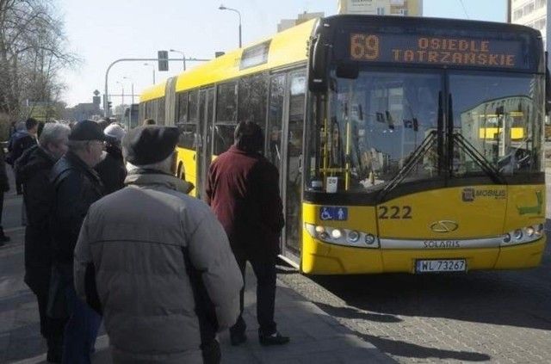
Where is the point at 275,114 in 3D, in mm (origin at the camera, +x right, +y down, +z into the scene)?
(-5, -833, 9289)

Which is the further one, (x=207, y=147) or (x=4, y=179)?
(x=207, y=147)

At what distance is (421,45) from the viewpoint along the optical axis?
26.0 feet

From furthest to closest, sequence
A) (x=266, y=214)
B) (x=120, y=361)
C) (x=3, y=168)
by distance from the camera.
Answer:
(x=3, y=168) → (x=266, y=214) → (x=120, y=361)

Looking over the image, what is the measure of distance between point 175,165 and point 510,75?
5.65 m

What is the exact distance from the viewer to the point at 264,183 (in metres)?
5.88

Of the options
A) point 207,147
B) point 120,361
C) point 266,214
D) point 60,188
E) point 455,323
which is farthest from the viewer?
point 207,147

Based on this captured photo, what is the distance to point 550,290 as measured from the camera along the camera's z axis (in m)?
8.69

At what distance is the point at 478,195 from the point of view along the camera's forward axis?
7.85 m

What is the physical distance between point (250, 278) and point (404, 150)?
97.6 inches

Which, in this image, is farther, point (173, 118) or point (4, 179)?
point (173, 118)

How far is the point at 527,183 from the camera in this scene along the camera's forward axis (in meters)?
8.01

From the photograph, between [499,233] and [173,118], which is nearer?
[499,233]

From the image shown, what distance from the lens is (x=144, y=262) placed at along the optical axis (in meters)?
3.00

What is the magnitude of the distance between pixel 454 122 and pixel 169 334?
5469mm

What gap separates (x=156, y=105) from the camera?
72.0 feet

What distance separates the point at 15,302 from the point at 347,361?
3.86 meters

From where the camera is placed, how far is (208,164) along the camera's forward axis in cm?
1334

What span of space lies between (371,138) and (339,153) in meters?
0.36

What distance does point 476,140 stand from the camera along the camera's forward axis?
25.9 feet

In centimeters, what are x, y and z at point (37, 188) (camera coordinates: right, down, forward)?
(-169, 5, 538)

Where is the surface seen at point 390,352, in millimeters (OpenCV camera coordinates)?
(957, 1419, 6312)

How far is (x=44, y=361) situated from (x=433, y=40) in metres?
4.96
